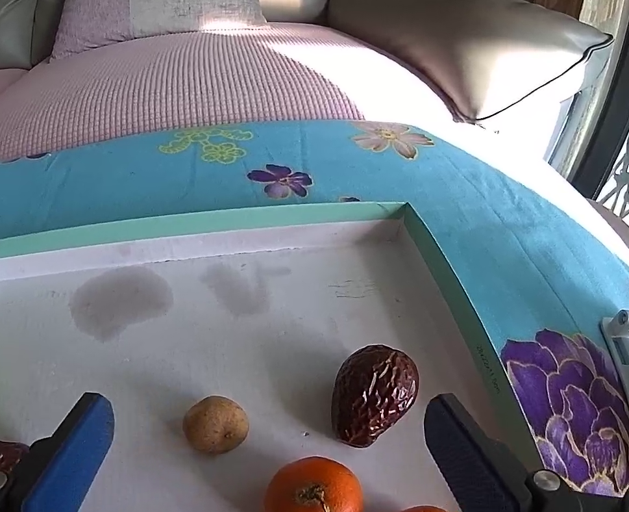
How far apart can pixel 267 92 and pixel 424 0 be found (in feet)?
1.31

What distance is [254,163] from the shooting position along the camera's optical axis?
0.32 m

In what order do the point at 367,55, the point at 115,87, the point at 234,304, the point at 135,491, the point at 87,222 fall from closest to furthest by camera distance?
the point at 135,491 → the point at 234,304 → the point at 87,222 → the point at 115,87 → the point at 367,55

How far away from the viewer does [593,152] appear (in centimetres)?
80.1

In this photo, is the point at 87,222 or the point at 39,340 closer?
the point at 39,340

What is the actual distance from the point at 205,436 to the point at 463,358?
131mm

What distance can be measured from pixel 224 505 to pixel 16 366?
0.13 metres

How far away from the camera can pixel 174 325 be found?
0.637 feet

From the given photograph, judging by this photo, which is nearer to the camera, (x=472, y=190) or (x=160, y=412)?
(x=160, y=412)

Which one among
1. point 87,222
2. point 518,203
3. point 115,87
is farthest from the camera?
point 115,87

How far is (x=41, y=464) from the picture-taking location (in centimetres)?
6.0

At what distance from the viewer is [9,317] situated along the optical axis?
0.18m

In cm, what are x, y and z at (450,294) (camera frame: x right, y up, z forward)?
(7.4, -1.9, 20.6)

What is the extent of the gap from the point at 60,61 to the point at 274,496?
2.465ft

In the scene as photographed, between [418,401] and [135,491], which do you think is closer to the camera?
[135,491]

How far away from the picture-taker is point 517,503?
6.0 cm

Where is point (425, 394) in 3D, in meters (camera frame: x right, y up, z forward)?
(0.056, -0.067, 0.182)

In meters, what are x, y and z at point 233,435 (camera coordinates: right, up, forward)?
(-0.031, -0.071, 0.144)

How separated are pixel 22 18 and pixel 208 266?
95.3 cm

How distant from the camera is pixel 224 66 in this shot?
46.3 centimetres

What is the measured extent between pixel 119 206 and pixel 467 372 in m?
0.25

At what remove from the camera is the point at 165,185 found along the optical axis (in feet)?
0.93

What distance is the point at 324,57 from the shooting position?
0.52 meters
